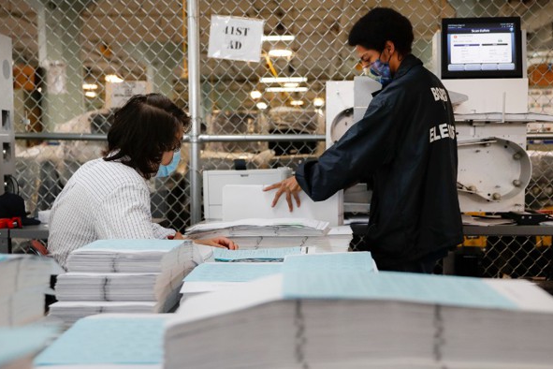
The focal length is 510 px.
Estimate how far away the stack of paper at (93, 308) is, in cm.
107.5
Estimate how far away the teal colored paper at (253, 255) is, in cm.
159.8
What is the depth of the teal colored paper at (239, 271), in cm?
125.7
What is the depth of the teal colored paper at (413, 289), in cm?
64.8
